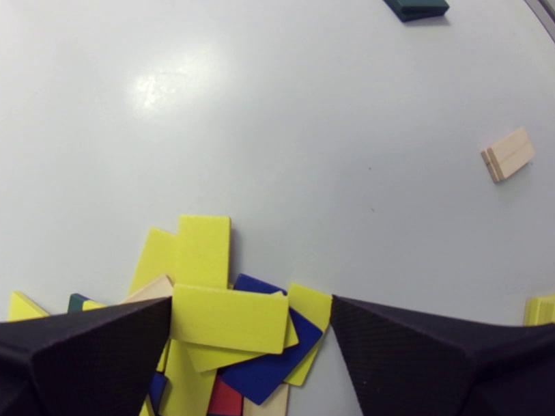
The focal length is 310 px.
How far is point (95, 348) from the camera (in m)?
0.061
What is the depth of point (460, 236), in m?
0.128
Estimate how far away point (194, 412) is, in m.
0.114
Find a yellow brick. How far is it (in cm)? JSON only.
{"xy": [204, 231], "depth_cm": 12.1}
